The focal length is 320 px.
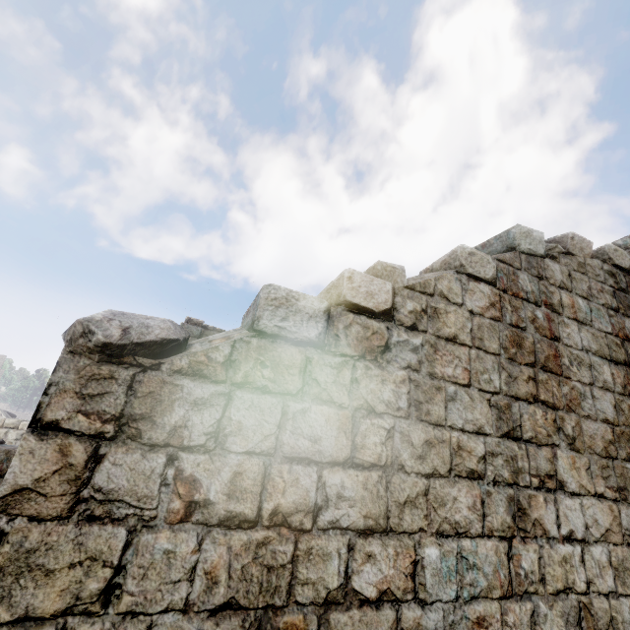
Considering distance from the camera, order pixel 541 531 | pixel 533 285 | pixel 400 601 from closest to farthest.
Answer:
1. pixel 400 601
2. pixel 541 531
3. pixel 533 285

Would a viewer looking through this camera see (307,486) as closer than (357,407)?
Yes

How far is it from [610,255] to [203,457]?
7.43m

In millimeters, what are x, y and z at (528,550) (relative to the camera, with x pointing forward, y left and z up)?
(3197, -2163, -2393)

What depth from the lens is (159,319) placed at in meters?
2.68

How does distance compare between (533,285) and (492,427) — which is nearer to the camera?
(492,427)

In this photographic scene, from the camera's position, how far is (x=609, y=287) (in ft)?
17.8

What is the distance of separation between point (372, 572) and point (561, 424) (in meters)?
3.09

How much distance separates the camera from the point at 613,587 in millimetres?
3490

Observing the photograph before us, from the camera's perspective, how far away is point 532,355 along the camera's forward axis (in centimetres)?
414

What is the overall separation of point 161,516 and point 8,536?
0.78 meters

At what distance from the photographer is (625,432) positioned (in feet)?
14.5

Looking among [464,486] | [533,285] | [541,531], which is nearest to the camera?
[464,486]

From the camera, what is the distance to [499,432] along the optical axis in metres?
3.51

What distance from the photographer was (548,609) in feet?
10.1

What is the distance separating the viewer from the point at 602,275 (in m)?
5.47

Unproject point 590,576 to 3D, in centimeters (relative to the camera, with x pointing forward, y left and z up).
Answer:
(341, -298, -283)

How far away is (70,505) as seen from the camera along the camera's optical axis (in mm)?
1908

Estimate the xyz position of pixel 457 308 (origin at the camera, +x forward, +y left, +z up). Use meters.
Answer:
(3.82, -1.72, 0.08)

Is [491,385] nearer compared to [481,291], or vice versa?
[491,385]

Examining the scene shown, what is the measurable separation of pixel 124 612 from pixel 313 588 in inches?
48.3

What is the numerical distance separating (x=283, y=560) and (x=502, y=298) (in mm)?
3922

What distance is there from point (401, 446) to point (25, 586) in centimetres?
271
